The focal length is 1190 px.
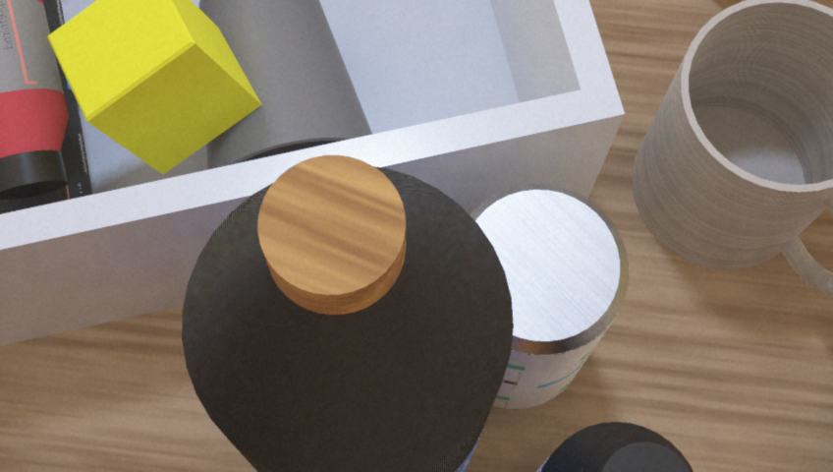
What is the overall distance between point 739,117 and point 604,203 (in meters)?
0.080

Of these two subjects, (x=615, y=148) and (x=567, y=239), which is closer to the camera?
(x=567, y=239)

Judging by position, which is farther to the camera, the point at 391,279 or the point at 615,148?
the point at 615,148

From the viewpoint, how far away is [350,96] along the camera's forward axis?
0.525 metres

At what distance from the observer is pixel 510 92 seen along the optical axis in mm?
589

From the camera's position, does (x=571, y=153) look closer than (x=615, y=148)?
Yes

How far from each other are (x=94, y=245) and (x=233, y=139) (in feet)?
0.261

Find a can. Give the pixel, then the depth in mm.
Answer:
(553, 284), 435 mm

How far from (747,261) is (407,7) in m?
0.209

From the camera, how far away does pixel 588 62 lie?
466mm

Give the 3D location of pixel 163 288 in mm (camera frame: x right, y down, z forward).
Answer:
(-112, 23, 527)

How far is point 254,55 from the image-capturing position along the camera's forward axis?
1.689 feet

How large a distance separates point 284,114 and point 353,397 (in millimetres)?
244

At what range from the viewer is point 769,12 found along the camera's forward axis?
49.8 centimetres

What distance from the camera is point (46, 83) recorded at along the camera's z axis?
0.490 m

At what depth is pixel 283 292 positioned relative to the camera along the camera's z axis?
0.832 ft

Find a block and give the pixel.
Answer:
(153, 77)

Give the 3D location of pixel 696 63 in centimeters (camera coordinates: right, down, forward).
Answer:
(12.3, -7.6, 52.3)

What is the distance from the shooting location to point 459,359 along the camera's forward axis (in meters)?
0.291
